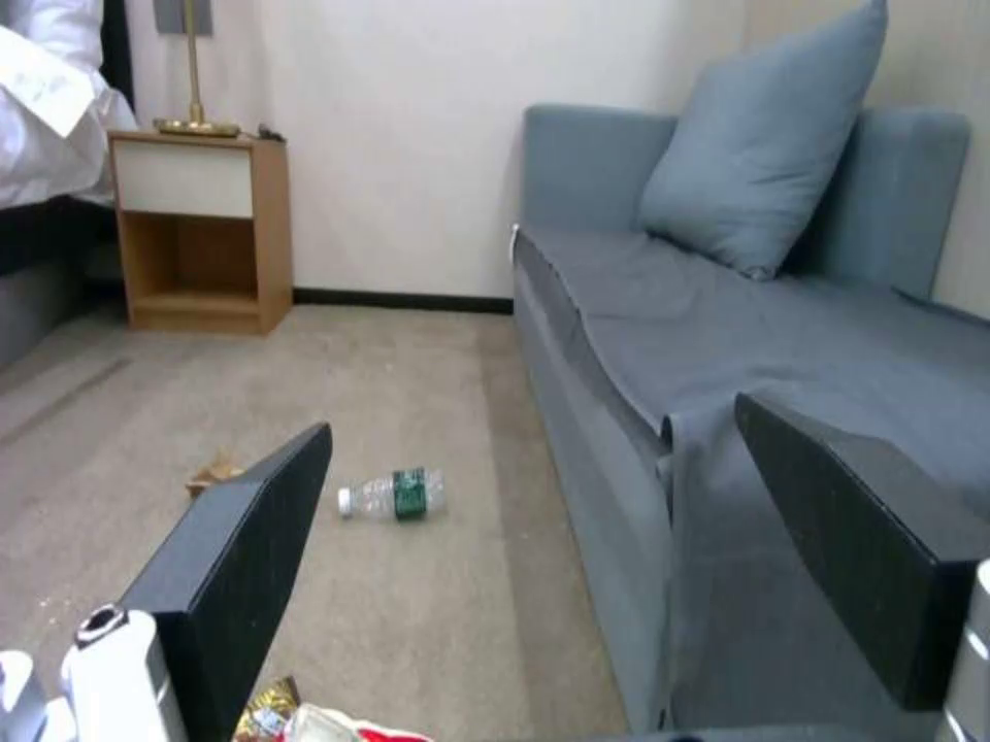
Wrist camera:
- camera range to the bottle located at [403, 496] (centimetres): 85.8
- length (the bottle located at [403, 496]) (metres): 0.177
